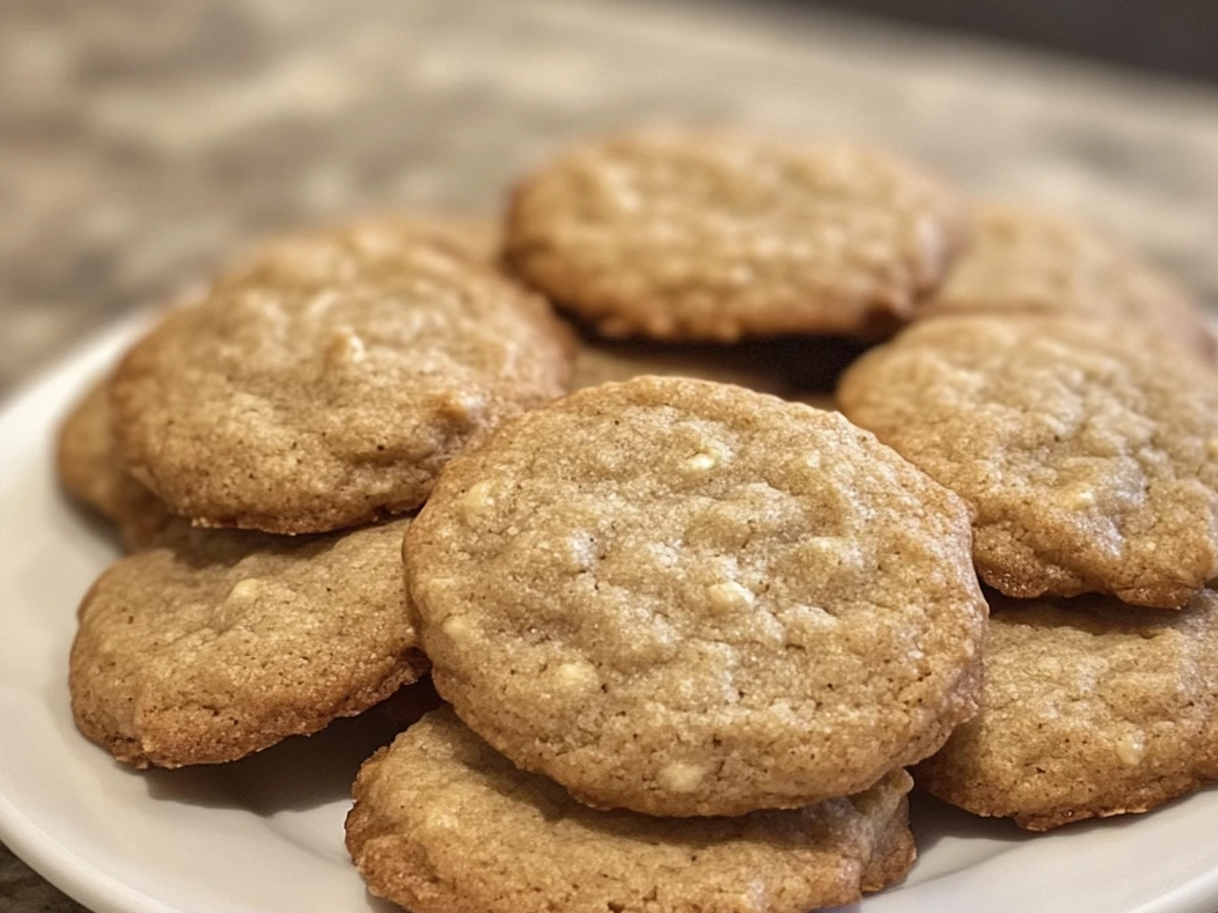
Q1. Determine the physical width of the brown cookie crust at <696, 598>.
A1. about 75 mm

